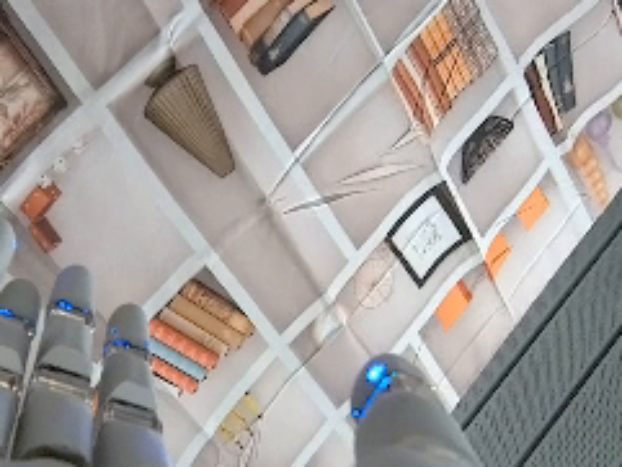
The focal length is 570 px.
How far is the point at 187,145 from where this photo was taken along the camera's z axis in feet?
2.160

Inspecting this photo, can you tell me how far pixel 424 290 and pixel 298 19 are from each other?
0.380 metres

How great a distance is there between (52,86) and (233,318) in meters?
0.325

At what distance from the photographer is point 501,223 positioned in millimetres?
947

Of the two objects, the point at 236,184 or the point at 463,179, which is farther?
the point at 463,179

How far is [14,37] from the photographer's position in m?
0.546

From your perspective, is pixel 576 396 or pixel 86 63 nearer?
pixel 86 63

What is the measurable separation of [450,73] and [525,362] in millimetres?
1163

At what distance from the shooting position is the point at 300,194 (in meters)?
0.743

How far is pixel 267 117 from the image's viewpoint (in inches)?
28.00

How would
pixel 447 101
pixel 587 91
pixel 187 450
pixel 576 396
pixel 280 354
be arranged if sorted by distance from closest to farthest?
pixel 187 450 → pixel 280 354 → pixel 447 101 → pixel 587 91 → pixel 576 396

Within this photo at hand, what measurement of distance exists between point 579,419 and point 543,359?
0.212 meters

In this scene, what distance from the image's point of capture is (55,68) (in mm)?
573

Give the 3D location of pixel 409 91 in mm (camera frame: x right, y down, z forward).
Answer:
(112, -162, 824)

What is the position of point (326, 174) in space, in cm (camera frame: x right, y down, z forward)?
(1.1, -6.5, 76.5)

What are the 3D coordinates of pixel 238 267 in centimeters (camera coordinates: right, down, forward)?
(-9.2, 3.9, 70.9)

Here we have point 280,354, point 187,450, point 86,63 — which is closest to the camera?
point 86,63

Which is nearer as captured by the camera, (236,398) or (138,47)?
(138,47)

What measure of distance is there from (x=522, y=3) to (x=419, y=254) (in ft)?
1.134

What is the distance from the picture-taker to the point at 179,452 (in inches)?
26.02

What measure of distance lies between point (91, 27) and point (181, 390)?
15.30 inches

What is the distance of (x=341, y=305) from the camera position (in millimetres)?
791

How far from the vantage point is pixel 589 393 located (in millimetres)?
1653
